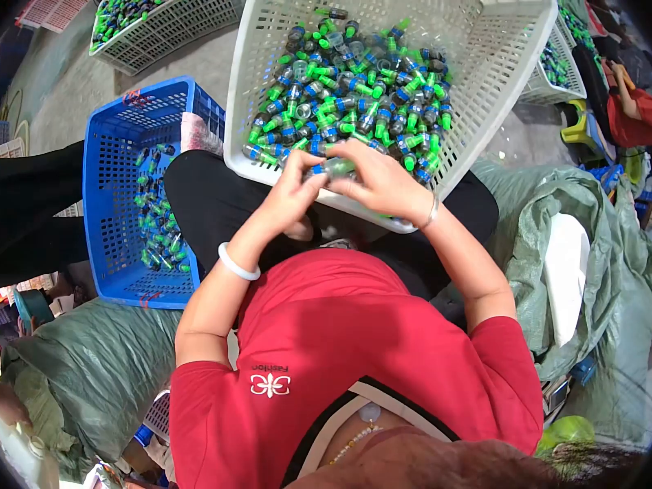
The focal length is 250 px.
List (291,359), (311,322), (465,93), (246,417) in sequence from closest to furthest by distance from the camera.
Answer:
(246,417) → (291,359) → (311,322) → (465,93)

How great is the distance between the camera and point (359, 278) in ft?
1.217

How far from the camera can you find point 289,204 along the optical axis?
0.313 m

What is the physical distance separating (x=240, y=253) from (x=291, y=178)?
0.400ft

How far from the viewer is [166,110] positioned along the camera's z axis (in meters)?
0.625

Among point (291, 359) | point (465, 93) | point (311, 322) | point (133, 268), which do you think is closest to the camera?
point (291, 359)

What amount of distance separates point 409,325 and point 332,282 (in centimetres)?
14.0

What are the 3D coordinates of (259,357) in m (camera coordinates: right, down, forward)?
(-0.069, 0.116, 0.235)

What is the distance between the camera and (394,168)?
305 millimetres

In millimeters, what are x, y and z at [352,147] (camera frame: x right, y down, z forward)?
(34, -125, 306)

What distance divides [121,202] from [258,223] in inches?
29.13

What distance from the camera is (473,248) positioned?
32.6 cm

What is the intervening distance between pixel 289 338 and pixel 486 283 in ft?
0.958

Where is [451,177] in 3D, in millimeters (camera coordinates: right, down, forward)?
(230, -123, 407)

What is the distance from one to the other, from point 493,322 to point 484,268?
3.44 inches

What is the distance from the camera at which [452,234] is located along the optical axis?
1.045ft

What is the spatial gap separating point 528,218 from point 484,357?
0.939 ft

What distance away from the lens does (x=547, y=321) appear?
349 millimetres

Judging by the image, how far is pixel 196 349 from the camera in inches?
11.77

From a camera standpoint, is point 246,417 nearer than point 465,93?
Yes

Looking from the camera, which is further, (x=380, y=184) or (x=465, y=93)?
(x=465, y=93)

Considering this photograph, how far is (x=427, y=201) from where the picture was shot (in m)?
0.311
